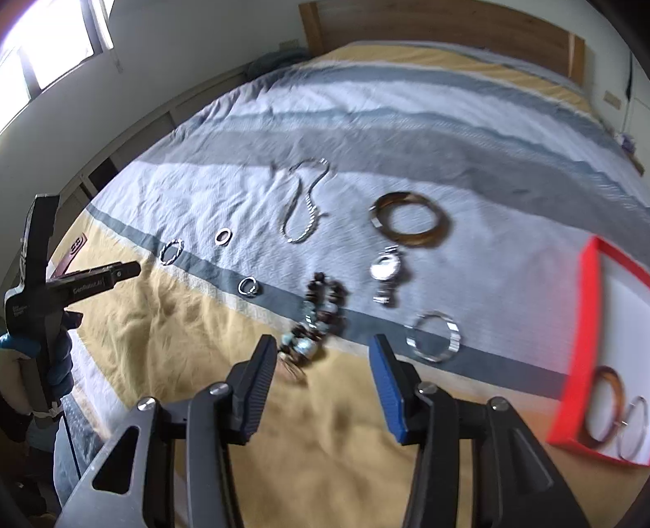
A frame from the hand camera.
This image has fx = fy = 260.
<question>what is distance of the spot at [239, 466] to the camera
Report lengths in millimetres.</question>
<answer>131 mm</answer>
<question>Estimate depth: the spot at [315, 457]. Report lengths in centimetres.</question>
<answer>13.1 cm</answer>
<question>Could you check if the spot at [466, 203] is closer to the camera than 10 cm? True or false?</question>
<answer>false</answer>
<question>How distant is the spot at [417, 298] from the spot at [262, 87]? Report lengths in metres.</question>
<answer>1.051 m</answer>
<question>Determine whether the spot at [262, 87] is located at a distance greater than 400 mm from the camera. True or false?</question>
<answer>true</answer>
